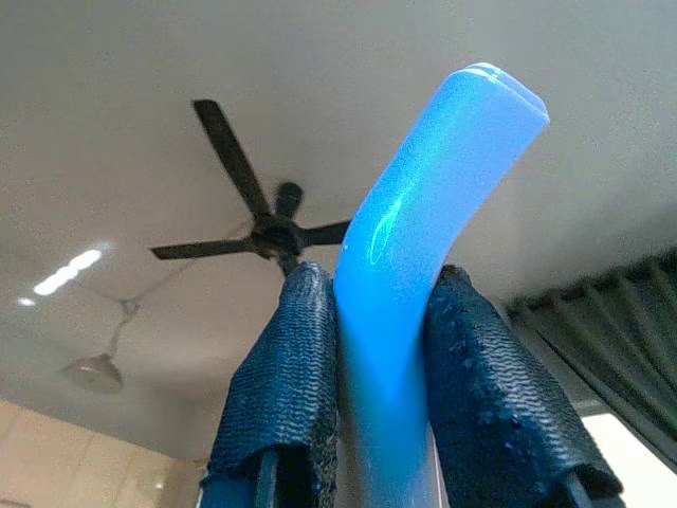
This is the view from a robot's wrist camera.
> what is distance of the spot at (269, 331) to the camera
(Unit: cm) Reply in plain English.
The estimated depth of the spot at (269, 331) from the camera is 7.1 cm.
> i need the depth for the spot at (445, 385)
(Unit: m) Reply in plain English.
From the viewpoint of this photo, the spot at (445, 385) is 0.071 m away.
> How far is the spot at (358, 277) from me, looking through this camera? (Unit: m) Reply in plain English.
Seen from the camera, the spot at (358, 277) lies at a depth of 0.084 m.
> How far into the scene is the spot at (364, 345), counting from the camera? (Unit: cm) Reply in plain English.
The estimated depth of the spot at (364, 345) from the camera is 8.1 cm.
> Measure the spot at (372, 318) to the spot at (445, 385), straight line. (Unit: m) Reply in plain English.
Between the spot at (372, 318) and the spot at (445, 385), the distance is 0.018 m.
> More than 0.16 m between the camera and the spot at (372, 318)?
No.
